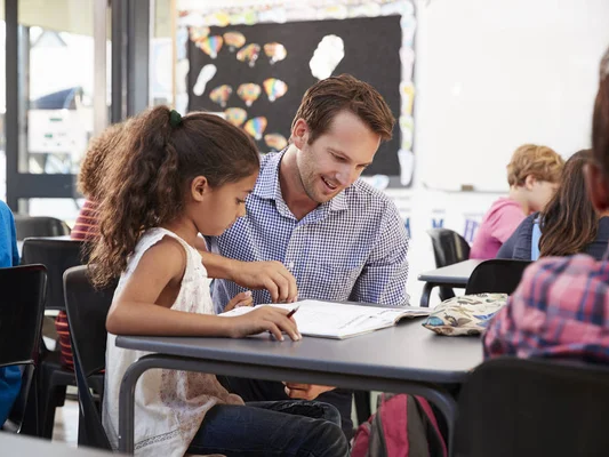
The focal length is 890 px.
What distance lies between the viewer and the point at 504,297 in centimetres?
168

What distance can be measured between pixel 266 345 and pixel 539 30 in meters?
4.26

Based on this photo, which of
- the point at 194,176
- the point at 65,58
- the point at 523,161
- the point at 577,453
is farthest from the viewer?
the point at 65,58

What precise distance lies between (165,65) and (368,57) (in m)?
1.51

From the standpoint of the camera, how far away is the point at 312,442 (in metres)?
1.65

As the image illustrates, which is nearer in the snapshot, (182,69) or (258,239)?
(258,239)

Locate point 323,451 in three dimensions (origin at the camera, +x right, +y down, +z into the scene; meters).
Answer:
(0.04, 0.41, 1.66)

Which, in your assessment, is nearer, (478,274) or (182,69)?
(478,274)

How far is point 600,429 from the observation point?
36.9 inches

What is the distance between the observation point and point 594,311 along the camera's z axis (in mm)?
975

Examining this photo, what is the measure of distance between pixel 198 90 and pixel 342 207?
406 cm

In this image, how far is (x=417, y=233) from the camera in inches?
220

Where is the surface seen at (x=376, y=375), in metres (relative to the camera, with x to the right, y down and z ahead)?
(0.10, 0.21, 1.30)

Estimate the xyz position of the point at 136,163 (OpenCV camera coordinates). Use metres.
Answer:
(-0.34, -0.13, 1.83)

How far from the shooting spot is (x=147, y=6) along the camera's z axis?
620 cm

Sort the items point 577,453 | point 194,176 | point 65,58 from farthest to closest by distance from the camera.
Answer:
point 65,58
point 194,176
point 577,453

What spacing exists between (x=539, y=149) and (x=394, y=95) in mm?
1345

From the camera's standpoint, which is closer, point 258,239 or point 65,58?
point 258,239

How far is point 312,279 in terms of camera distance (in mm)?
2264

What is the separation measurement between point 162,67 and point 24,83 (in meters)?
0.99

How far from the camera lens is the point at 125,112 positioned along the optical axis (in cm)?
618

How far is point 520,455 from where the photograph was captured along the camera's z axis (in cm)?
101

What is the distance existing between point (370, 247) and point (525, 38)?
3359mm
